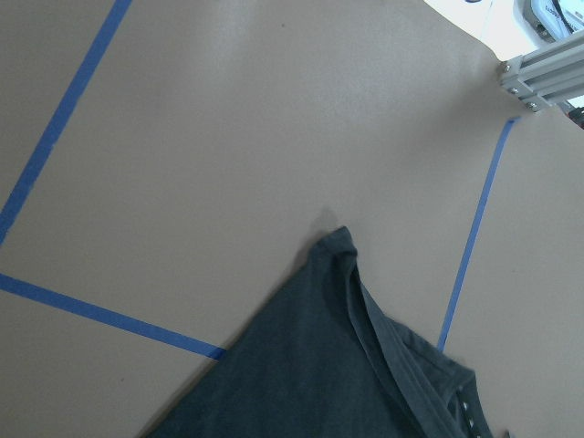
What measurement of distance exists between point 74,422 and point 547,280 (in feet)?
1.649

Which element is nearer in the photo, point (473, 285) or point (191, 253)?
point (191, 253)

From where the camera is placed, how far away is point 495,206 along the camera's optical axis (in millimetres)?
474

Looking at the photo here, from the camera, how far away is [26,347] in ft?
0.960

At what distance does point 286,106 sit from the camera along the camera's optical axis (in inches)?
14.92

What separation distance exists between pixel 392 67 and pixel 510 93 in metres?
0.161

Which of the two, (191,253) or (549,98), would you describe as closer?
(191,253)

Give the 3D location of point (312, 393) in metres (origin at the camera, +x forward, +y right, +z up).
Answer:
(0.368, 0.017, -0.149)

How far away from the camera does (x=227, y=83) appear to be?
1.176ft

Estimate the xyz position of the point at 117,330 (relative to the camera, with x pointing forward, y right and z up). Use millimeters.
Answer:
(316, -130, -81)

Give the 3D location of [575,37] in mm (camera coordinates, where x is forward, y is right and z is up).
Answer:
(407, 274, 178)

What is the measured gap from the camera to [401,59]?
1.414 ft

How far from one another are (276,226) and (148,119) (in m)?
0.135

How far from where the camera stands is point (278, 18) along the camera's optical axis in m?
0.379

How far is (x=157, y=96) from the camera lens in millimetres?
335

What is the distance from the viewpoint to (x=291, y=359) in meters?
0.361

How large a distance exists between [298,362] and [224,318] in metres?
0.076

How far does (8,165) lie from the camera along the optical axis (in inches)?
11.54

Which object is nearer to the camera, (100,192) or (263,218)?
(100,192)

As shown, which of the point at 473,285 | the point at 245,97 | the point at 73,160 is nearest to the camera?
the point at 73,160

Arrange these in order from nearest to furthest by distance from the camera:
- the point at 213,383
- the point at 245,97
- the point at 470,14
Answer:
the point at 213,383 < the point at 245,97 < the point at 470,14

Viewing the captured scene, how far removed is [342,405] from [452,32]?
1.308 ft
